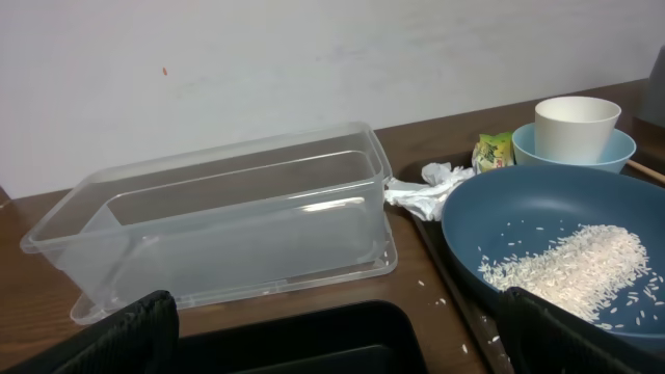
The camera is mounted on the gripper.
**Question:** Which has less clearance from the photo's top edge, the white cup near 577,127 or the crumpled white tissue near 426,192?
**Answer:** the white cup

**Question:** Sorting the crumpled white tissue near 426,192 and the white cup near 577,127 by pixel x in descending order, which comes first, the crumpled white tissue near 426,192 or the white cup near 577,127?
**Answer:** the white cup

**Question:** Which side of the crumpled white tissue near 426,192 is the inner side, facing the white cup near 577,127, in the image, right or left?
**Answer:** right

